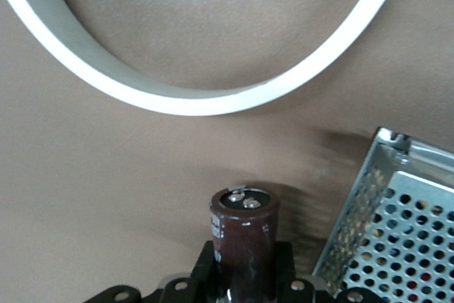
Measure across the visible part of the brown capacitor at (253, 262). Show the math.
Real size ≈ 2.4 cm
Edge pixels: (216, 262), (274, 262)
Apparent size = 274 − 216 = 58 px
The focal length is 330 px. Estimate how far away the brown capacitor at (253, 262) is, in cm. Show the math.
Depth = focal length × real size ÷ apparent size = 330 × 2.4 ÷ 58 = 13.7 cm
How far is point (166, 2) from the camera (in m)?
0.144
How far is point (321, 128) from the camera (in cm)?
15.1
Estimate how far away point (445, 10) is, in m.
0.131
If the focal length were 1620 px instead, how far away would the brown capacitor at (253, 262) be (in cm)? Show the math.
Depth = focal length × real size ÷ apparent size = 1620 × 2.4 ÷ 58 = 67.0 cm
